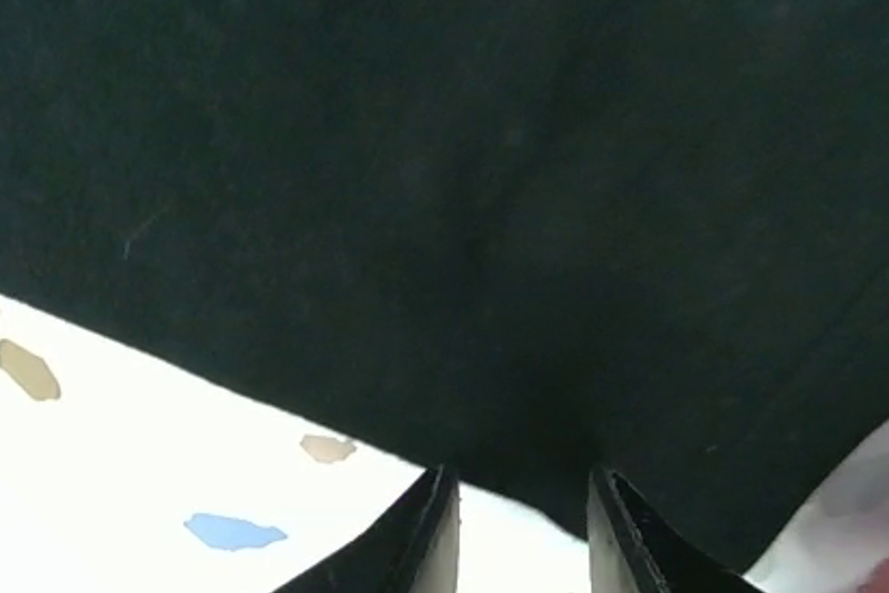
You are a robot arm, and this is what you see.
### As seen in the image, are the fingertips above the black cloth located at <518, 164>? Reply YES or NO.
NO

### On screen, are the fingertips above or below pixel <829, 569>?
above

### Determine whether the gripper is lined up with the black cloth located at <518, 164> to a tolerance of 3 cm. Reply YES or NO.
NO

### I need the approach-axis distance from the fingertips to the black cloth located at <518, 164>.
0.9 in

